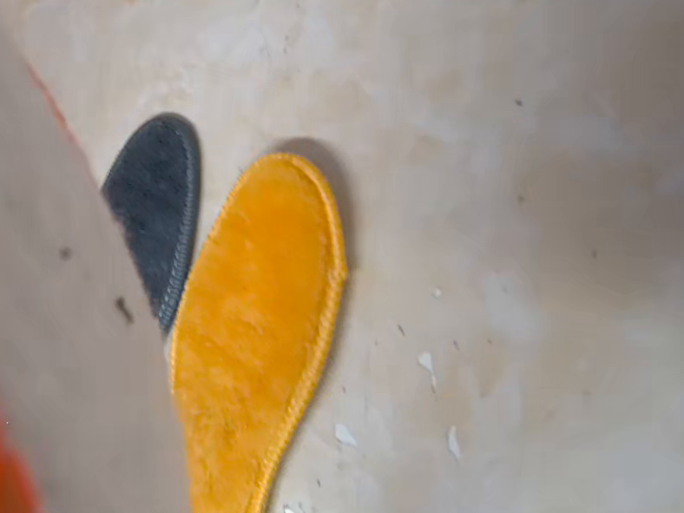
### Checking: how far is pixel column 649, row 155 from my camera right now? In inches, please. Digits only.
9

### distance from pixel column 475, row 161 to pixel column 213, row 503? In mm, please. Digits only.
171

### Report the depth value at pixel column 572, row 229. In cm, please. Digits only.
22

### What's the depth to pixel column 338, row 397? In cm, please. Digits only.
25

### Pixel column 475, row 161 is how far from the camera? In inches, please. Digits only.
9

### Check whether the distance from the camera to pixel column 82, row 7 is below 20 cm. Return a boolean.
false

